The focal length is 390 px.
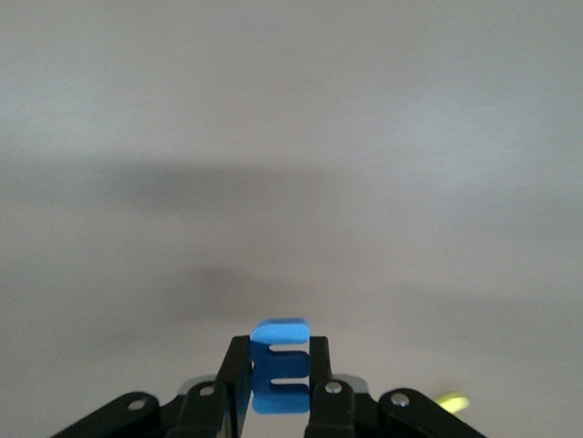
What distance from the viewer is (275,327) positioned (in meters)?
0.15

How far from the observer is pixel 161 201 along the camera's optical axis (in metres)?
0.27

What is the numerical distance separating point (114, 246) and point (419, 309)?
0.21 metres

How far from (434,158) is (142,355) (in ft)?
0.80

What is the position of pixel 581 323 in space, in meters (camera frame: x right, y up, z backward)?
(0.198, -0.071, -0.256)

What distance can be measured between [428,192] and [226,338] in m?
0.17

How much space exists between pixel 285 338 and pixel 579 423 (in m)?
0.26

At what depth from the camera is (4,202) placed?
27.3 cm

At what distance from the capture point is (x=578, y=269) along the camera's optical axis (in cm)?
25.1

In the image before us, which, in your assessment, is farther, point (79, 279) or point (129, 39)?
point (79, 279)

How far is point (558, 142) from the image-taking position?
0.792ft

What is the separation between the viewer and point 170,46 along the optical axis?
25.1cm

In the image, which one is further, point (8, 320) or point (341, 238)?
point (8, 320)

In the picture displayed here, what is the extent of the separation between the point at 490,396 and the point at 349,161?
19.2 cm

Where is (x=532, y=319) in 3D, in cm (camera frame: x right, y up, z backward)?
(16.4, -6.9, -25.8)

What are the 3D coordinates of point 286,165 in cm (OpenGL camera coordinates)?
(-0.3, 3.5, -25.6)

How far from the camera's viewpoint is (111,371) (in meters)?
0.28

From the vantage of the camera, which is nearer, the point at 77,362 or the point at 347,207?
the point at 347,207

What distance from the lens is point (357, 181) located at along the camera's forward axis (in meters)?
0.25

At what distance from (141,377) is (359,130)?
0.23 m

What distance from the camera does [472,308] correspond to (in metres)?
0.26
